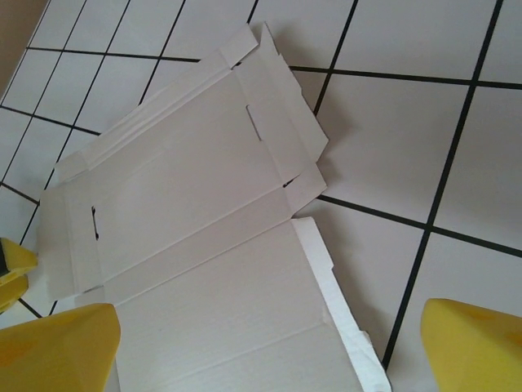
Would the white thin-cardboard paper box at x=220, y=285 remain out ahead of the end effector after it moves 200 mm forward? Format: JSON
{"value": false}
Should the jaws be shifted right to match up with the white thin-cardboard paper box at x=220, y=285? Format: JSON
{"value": false}
